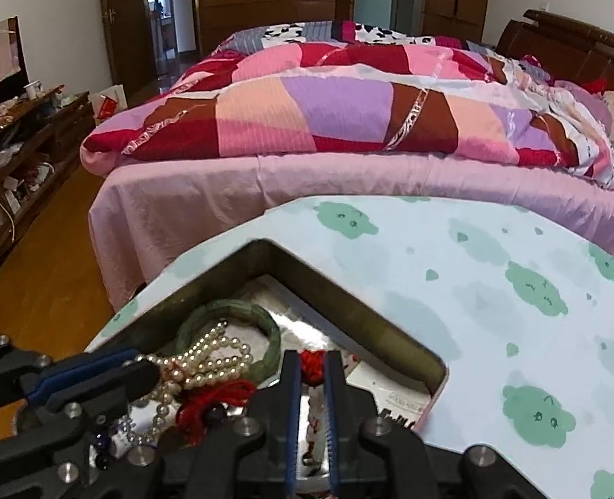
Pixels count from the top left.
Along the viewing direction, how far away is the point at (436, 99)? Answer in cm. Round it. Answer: 77
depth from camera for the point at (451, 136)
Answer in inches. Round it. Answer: 29
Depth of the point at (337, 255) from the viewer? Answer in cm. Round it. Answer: 28
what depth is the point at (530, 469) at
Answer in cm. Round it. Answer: 15
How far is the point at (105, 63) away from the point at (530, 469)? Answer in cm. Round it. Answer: 362
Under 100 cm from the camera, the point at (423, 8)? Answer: nope
